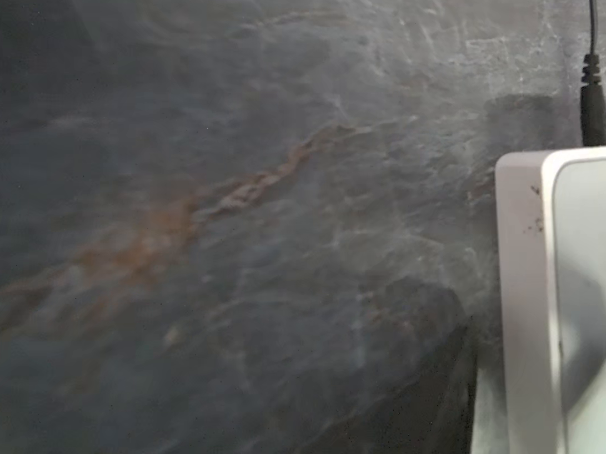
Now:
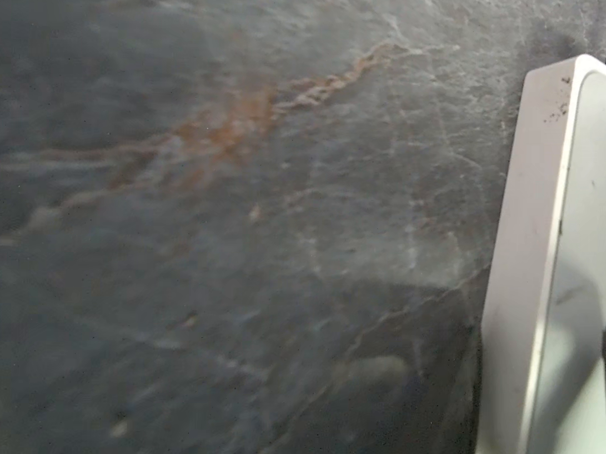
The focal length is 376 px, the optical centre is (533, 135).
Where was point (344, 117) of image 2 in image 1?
[277, 214]
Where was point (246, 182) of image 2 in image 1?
[160, 304]
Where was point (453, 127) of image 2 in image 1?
[409, 206]
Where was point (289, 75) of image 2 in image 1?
[210, 178]
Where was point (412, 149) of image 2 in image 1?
[360, 237]
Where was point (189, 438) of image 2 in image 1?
out of view
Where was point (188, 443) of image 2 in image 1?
out of view
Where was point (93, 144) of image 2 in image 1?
out of view
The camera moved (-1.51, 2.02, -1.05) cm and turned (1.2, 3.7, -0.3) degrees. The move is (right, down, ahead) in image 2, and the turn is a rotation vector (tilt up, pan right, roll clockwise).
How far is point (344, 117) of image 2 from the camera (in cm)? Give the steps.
Match in image 1: (277, 214)
Lens distortion: small
Corrected for the turn = (277, 214) rotated by (-1.2, -3.7, 0.3) degrees = (238, 225)
Disparity in y = 225 - 117 = 108 px
Pixels from centre = 225 - 135 = 90 px
Depth = (focal length * move down - pixels from centre * move ahead) / disparity = (376 * 2.02 - 90 * (-1.05)) / 108 = (759.52 - (-94.5)) / 108 = 854.02 / 108 = 7.9 cm
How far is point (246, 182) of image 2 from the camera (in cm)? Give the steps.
Match in image 1: (160, 304)
Lens distortion: small, but non-square pixels can throw off triangulation
Depth by eye: about 7.1 cm
